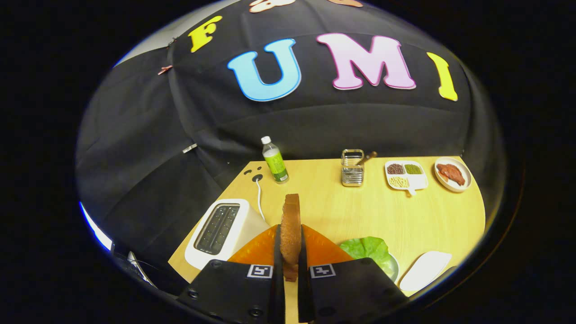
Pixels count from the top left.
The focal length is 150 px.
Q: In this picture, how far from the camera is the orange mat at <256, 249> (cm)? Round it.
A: 9 cm
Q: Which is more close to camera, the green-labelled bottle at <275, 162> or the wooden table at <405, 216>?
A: the wooden table
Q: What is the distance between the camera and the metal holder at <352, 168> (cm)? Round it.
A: 46 cm
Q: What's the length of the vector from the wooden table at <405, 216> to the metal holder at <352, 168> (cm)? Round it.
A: 25 cm
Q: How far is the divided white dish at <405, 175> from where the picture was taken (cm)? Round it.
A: 40 cm
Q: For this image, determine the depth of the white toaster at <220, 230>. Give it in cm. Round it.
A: 24 cm
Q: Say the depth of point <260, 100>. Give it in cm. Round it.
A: 61 cm
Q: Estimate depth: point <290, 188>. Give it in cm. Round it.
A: 55 cm
